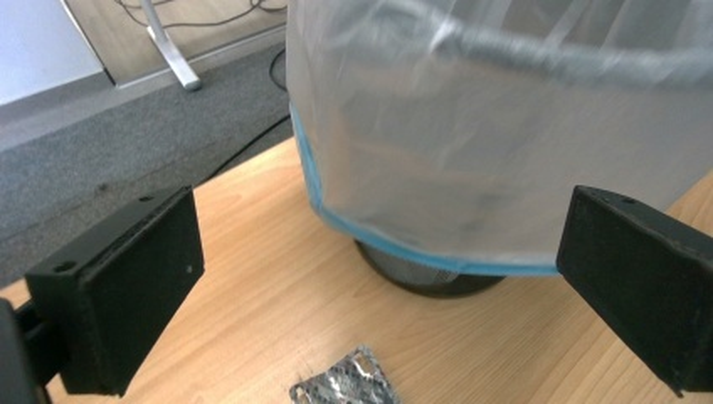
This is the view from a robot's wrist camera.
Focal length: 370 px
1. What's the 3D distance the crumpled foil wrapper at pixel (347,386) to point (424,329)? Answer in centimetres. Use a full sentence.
Going straight from the crumpled foil wrapper at pixel (347,386) to point (424,329) covers 8.6 centimetres.
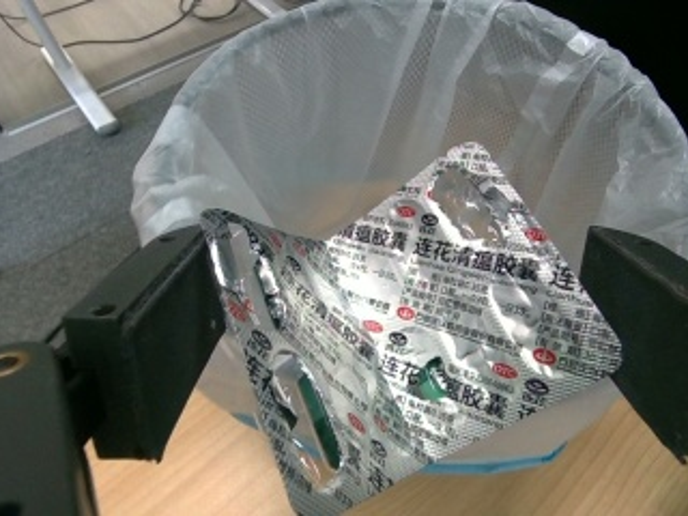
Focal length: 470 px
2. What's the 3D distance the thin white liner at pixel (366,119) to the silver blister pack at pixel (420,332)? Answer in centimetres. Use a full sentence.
Going straight from the thin white liner at pixel (366,119) to the silver blister pack at pixel (420,332) covers 24.7 centimetres.
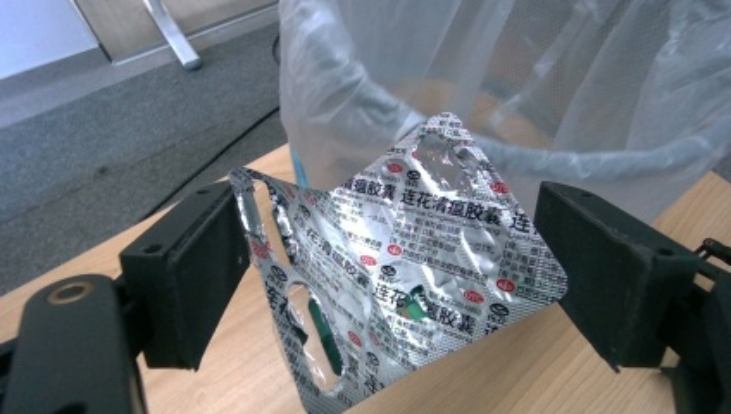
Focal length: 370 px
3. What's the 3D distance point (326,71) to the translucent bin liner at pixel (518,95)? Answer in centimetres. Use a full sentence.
Going straight from point (326,71) to the translucent bin liner at pixel (518,95) covers 25.4 centimetres.
